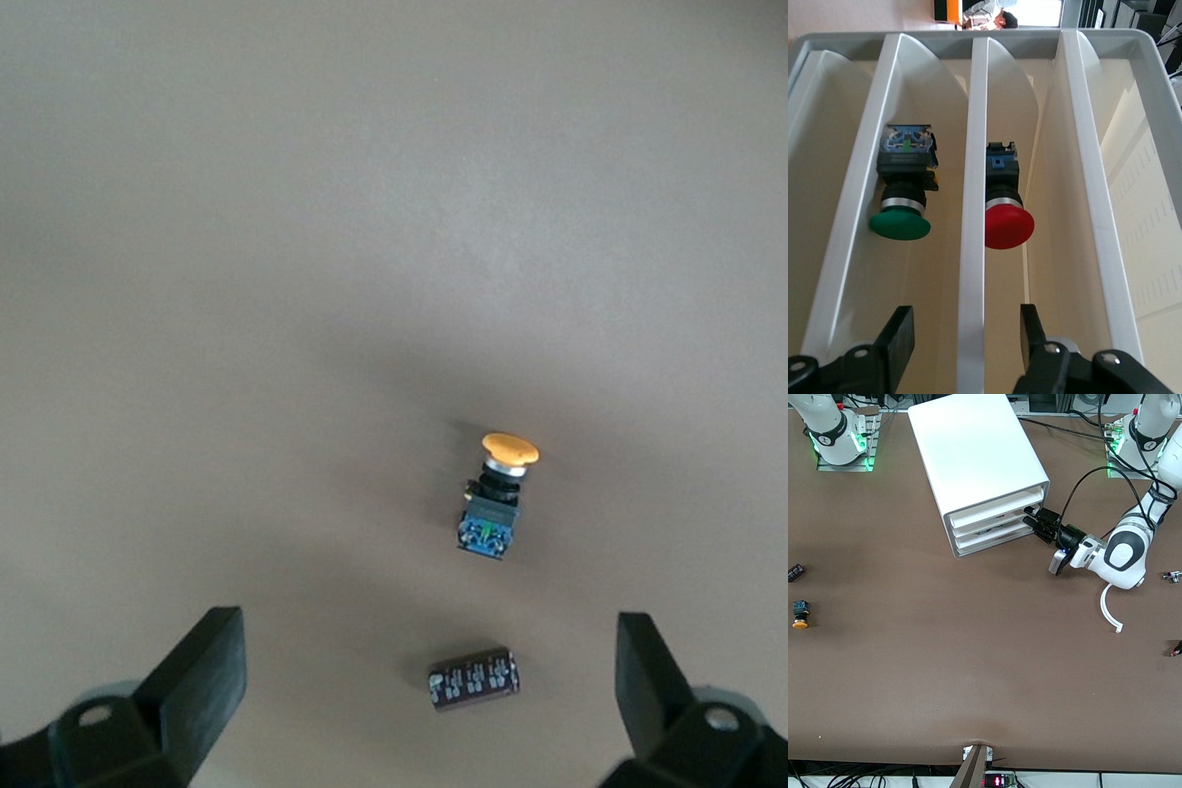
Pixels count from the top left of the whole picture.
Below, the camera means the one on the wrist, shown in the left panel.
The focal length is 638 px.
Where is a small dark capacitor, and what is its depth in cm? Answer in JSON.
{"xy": [474, 678], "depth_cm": 44.9}
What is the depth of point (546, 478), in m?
0.447
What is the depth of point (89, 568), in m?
0.478
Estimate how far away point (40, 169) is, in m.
0.434
